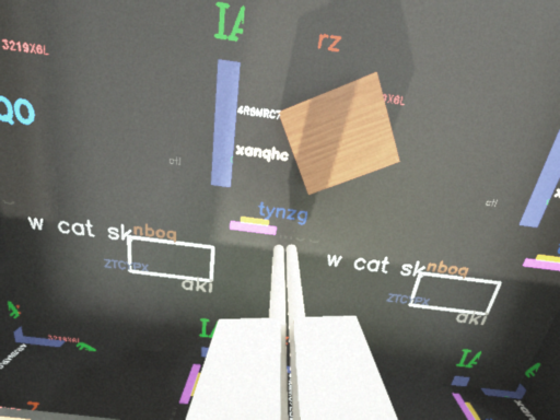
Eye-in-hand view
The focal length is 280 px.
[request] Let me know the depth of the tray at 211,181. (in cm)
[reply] I'd say 12.5 centimeters.
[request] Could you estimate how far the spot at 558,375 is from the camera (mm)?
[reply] Around 140 millimeters.
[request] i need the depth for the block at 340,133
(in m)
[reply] About 0.102 meters.
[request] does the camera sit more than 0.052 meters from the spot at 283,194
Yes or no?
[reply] Yes.
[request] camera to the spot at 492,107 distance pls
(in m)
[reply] About 0.114 meters from the camera.
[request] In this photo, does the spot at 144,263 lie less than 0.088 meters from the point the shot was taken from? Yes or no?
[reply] No.
